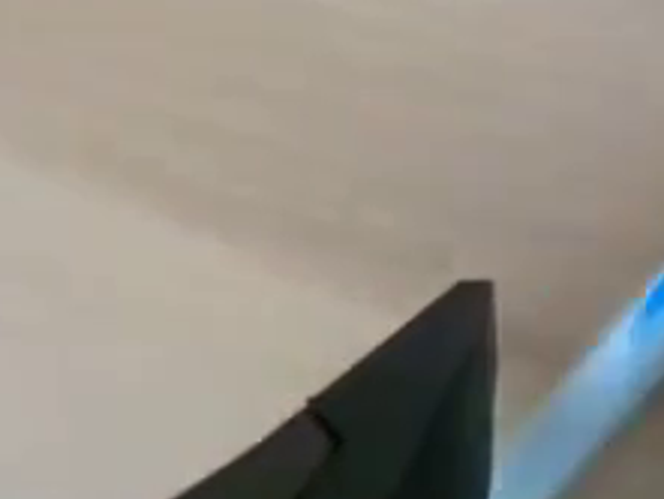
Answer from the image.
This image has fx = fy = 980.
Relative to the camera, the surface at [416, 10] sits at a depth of 0.12m.
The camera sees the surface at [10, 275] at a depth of 0.15m.
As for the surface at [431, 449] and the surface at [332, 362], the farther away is the surface at [332, 362].
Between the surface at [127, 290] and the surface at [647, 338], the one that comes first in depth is the surface at [647, 338].
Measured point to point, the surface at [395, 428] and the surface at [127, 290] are 0.08m apart.
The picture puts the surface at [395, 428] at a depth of 0.07m.
